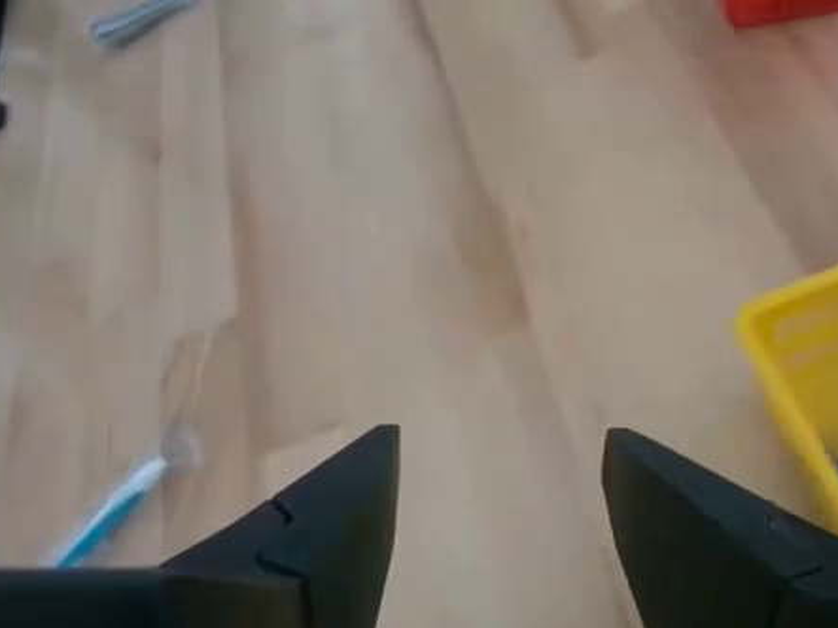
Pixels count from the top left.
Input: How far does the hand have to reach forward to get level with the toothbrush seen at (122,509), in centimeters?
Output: about 13.5 cm
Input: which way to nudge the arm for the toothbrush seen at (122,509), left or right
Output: left
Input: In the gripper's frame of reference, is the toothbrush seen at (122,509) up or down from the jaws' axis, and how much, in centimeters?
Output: down: 11.1 cm
